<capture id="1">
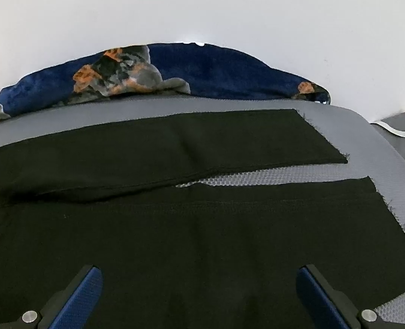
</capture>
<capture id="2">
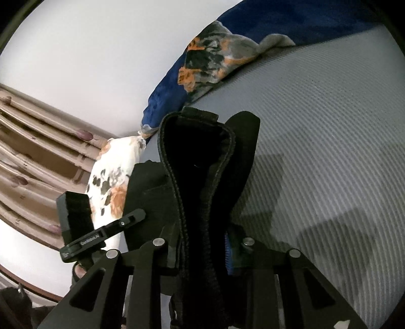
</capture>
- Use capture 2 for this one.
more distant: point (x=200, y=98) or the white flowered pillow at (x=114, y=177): white flowered pillow at (x=114, y=177)
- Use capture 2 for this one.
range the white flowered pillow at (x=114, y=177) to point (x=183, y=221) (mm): 689
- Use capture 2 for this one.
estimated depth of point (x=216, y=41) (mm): 226
